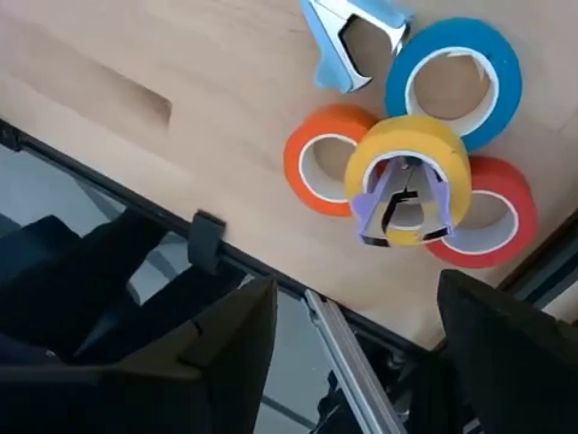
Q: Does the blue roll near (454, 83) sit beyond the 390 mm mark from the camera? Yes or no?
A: No
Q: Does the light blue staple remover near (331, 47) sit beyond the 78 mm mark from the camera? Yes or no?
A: Yes
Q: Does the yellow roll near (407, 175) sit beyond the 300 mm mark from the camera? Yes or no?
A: No
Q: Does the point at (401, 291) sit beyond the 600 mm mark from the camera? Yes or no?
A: No
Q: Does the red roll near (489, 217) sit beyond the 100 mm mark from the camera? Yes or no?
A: Yes
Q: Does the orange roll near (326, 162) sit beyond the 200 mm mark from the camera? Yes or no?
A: Yes
